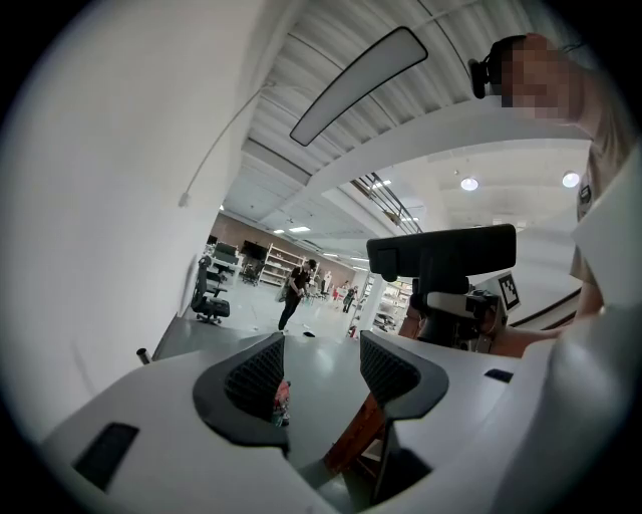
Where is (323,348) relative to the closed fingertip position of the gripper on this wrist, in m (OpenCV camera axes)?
(0.051, 1.573, 2.389)

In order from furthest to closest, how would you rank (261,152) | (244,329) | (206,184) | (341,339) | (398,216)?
1. (398,216)
2. (341,339)
3. (244,329)
4. (261,152)
5. (206,184)

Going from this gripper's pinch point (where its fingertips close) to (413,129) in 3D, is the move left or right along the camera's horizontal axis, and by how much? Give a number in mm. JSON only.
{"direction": "right", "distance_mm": 762}

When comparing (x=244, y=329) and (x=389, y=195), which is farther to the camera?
(x=389, y=195)

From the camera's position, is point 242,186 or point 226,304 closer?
point 226,304

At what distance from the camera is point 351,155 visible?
154.3 cm

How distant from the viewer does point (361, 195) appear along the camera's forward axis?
2743 millimetres

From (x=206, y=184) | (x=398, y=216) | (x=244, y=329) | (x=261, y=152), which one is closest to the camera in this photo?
(x=206, y=184)

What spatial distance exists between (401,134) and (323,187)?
4.178ft

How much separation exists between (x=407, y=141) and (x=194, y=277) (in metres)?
3.51

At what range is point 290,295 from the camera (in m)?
3.01

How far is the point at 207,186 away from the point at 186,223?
0.44m

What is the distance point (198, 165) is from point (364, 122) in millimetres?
1469

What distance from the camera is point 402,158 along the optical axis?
3.555ft

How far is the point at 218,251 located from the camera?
14.058ft

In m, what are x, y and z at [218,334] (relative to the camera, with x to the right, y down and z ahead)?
(-1.349, 1.008, 1.662)

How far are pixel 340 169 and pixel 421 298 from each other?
1938 mm

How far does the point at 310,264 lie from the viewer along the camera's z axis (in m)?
3.12

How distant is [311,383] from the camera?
4.798 feet

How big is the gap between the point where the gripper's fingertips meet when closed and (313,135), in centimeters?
147.4

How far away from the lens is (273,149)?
1911 mm

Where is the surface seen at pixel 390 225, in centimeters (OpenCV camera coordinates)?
(167.7, -79.6, 337.5)

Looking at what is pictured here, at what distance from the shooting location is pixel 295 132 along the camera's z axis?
1.08m

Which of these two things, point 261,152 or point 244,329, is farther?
point 244,329

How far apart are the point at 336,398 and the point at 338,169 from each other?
2.72 metres

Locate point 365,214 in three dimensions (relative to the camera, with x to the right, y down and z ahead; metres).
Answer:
(0.932, -0.914, 2.976)

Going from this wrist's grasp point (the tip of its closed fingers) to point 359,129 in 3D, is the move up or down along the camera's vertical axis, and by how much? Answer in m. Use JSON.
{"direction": "up", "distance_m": 1.356}
